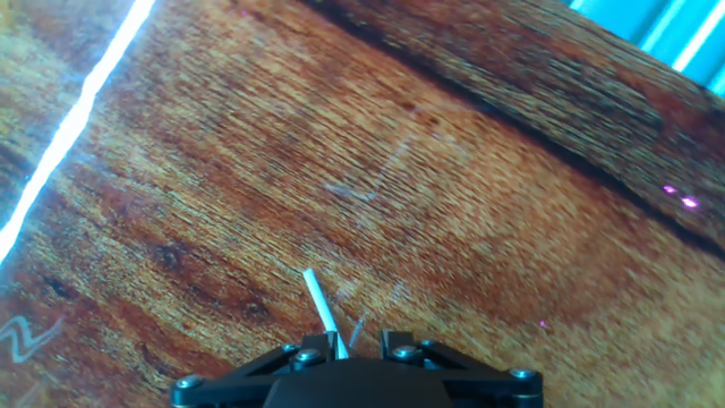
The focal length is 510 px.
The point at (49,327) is 0 in above the table.
